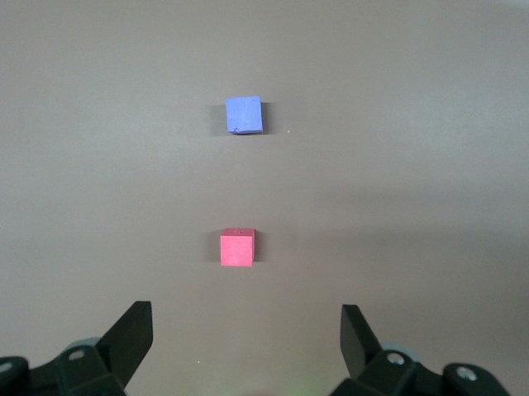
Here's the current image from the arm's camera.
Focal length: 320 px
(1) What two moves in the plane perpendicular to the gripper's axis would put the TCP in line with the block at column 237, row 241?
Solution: 0.046 metres to the left, 0.050 metres down
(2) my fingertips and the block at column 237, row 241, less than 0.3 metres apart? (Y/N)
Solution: N
